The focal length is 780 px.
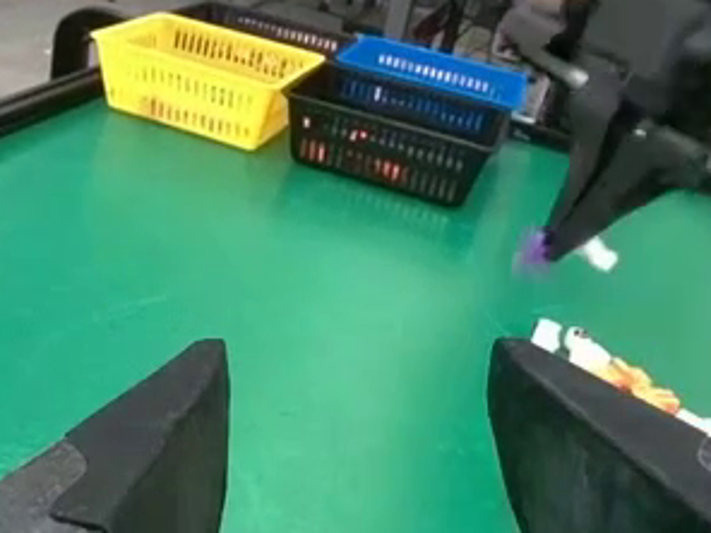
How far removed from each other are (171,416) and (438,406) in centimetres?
30.4

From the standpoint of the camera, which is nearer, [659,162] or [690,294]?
[659,162]

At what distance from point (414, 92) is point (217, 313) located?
12.71 inches

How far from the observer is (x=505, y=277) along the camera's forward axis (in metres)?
0.500

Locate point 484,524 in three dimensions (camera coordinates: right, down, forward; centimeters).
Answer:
(5.0, 10.2, 31.3)

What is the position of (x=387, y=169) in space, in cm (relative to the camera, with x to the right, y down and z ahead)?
(2.2, -7.1, 56.8)

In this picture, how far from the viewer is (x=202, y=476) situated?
0.085 meters

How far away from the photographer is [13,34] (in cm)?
310.9

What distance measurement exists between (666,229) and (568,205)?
25.0cm

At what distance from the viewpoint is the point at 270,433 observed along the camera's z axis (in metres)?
0.331

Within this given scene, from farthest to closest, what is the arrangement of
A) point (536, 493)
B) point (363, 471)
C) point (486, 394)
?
point (486, 394) → point (363, 471) → point (536, 493)

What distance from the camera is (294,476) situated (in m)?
0.313

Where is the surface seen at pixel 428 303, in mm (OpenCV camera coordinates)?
(41, 21, 453)

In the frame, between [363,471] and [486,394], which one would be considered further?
[486,394]

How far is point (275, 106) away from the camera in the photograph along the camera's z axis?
0.578 metres

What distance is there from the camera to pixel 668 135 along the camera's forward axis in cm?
37.7

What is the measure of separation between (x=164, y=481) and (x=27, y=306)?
1.083 ft

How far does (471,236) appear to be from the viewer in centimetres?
54.3

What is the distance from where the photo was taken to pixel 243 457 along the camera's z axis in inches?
12.38

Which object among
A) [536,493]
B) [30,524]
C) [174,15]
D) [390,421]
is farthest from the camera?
[174,15]

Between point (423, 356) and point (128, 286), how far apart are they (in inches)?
6.24

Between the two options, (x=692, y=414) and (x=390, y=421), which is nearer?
(x=390, y=421)

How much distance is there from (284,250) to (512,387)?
14.93 inches
